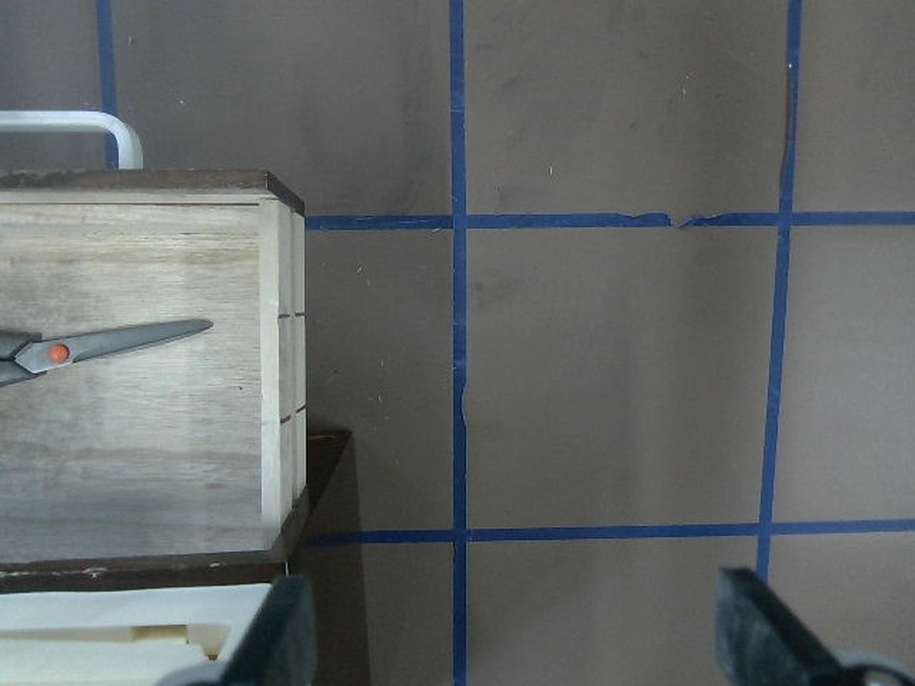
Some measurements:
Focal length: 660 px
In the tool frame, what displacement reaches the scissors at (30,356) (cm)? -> 24.8 to the left / 3.1 up / 20.3 forward
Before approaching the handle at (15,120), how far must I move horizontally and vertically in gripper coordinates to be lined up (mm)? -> 233 to the left / 151 up
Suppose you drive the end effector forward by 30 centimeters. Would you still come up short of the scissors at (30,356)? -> No.
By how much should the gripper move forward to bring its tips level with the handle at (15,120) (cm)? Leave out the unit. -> 17.9
